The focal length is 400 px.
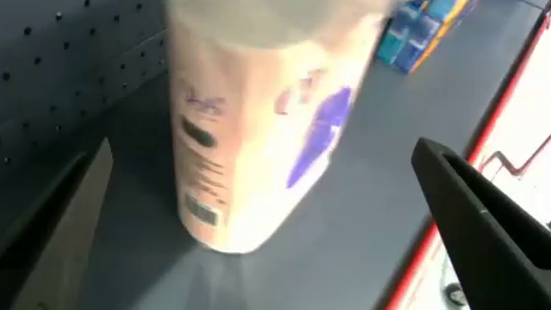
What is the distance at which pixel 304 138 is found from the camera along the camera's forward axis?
0.237m

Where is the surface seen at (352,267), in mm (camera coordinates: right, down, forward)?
(60, 89, 320)

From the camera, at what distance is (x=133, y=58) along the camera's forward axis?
369 mm

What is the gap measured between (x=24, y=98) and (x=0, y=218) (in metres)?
0.099

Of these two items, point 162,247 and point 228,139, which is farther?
point 162,247

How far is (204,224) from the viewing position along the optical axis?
273 mm

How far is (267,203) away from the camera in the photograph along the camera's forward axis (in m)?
0.262

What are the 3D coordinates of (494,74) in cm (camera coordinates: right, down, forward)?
(26.5, -9.8, 51.7)

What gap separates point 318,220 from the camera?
34.4 centimetres

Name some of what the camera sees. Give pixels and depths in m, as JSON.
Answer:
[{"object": "pack", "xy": [270, 100], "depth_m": 0.180}]

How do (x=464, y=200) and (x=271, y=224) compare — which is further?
(x=271, y=224)

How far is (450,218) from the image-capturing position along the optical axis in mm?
110

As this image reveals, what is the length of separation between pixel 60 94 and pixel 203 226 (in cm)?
16.9

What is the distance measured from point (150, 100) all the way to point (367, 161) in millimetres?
224

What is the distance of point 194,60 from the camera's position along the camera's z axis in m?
0.173

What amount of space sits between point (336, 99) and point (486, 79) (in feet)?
1.102

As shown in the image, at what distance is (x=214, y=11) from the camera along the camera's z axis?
161 millimetres

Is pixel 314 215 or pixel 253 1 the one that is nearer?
pixel 253 1
